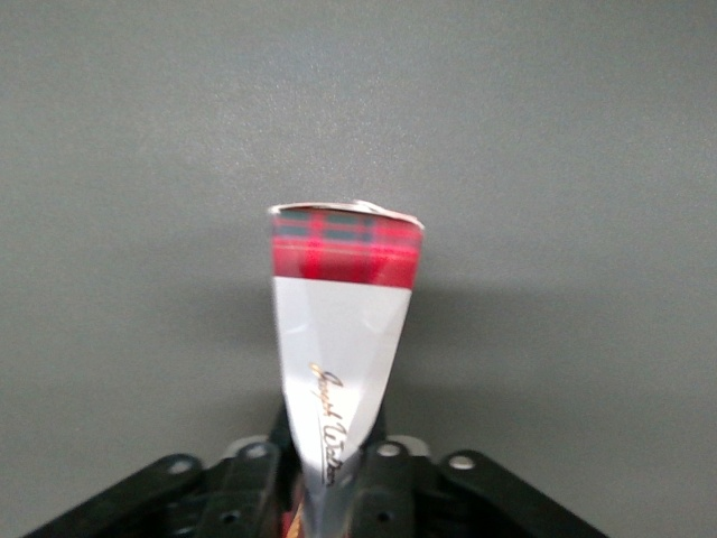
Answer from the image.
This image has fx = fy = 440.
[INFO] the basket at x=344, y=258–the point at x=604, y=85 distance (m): Basket not visible
[INFO] the point at x=447, y=328 distance to camera (m): 0.223
[INFO] pixel of the box: x=342, y=326
[INFO] the point at x=82, y=175 camera depth (m): 0.215
